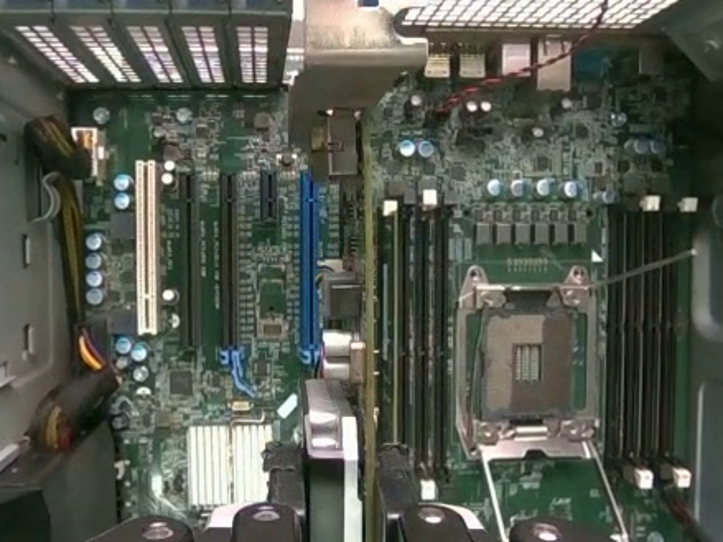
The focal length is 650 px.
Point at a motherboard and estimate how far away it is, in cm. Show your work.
Location: (527, 218)
Endpoints: (89, 327), (685, 303)
Apparent size = √((685 − 89)² + (327 − 303)²) = 596 px
True size ≈ 31.3 cm
Depth = focal length × true size / apparent size = 650 × 31.3 / 596 = 34.1 cm
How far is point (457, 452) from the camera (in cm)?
34.3
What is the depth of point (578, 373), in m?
0.346
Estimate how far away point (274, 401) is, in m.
0.337
